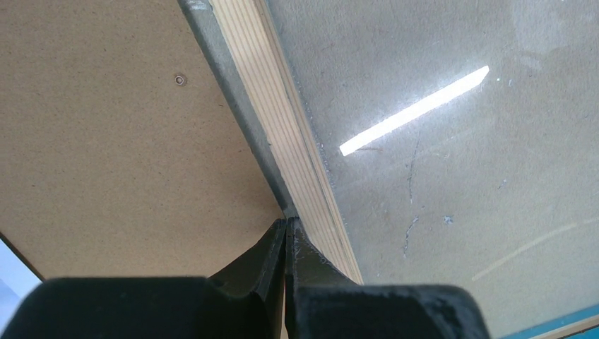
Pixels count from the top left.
Please estimate the fingertips' distance from the backing board at [106, 141]. Reply in plain English.
approx 9.0 cm
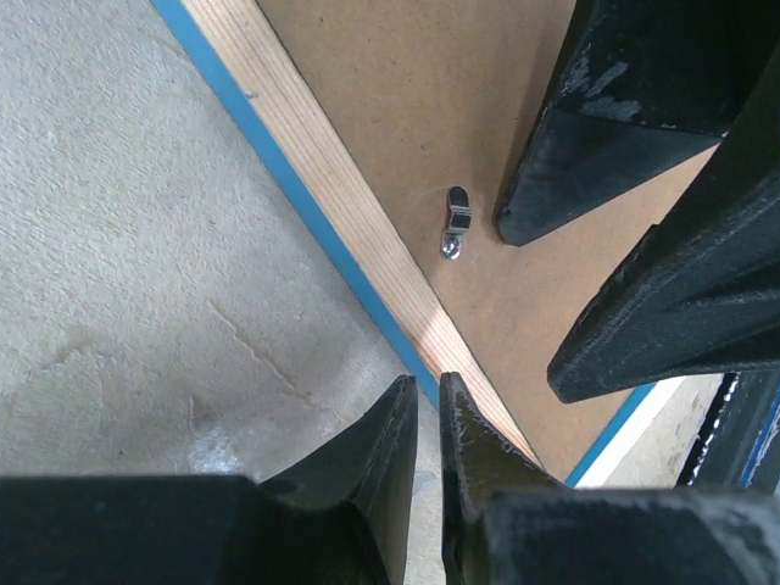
Please estimate the fingertips' distance from the clip. Reply in plain English.
approx 5.0 cm
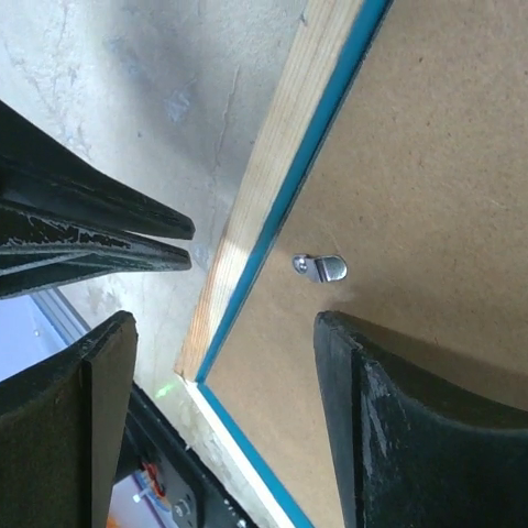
Please estimate the fingertips' distance from the board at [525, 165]. Reply in plain English.
approx 9.0 cm
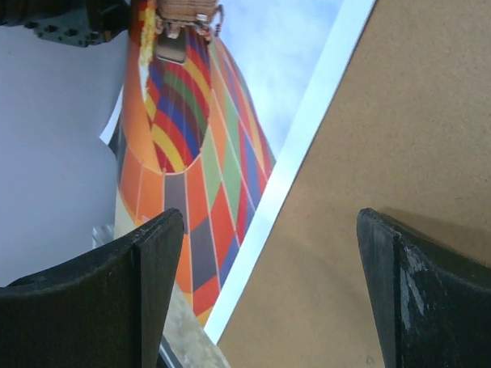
Please estimate the fingertips' distance from the backing board at [450, 141]. Reply in plain English.
approx 7.5 cm
